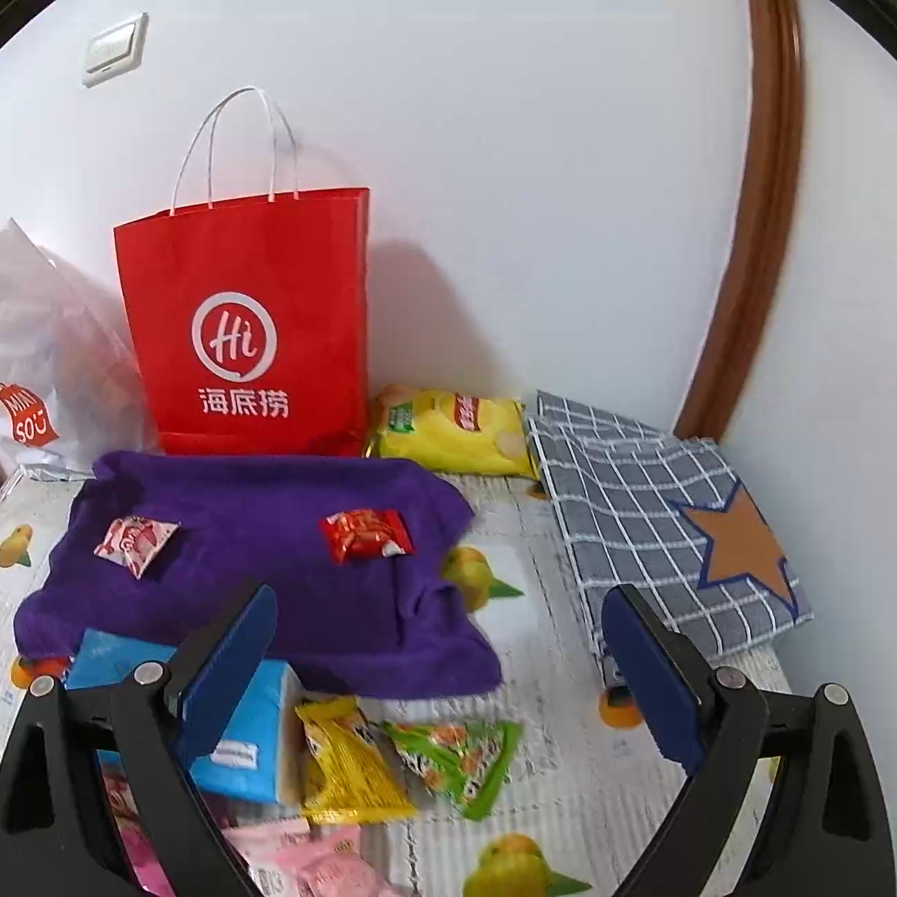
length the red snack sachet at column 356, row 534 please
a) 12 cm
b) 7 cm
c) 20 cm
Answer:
b
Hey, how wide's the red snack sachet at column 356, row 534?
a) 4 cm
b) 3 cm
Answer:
a
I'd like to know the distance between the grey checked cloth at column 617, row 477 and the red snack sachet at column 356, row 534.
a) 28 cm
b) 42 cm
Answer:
a
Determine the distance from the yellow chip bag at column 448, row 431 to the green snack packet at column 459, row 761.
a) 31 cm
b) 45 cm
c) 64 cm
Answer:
a
